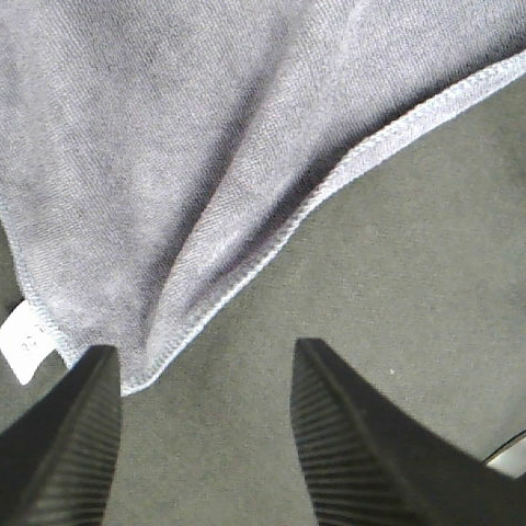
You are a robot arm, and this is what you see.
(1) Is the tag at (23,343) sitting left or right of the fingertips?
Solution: Left
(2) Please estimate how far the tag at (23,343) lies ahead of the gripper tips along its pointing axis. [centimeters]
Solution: 8.9 cm
